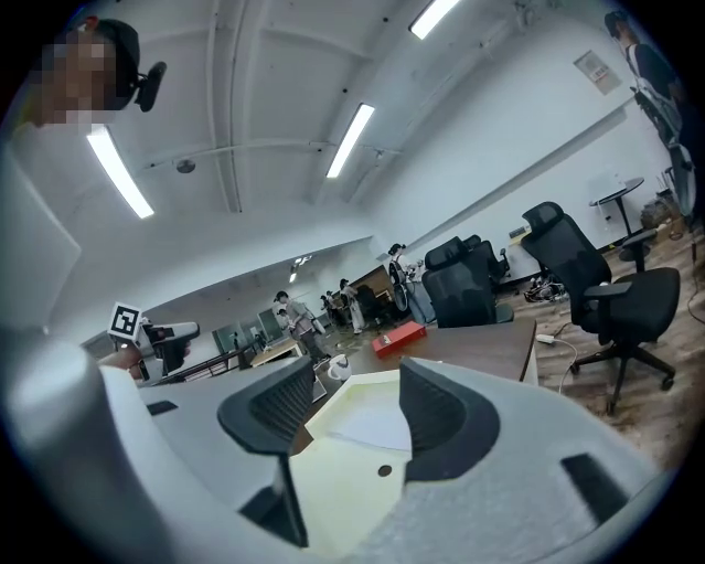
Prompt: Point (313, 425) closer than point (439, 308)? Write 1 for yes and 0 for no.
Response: 1

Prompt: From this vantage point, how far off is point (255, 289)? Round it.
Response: Point (255, 289) sits about 4.9 metres away.

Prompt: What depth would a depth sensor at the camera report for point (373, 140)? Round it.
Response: Approximately 2.3 metres.

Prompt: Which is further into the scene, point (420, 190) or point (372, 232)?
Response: It would be point (372, 232).

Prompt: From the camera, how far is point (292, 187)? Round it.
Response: Looks like 3.0 metres.

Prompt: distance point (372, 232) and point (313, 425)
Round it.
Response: Approximately 4.1 metres.

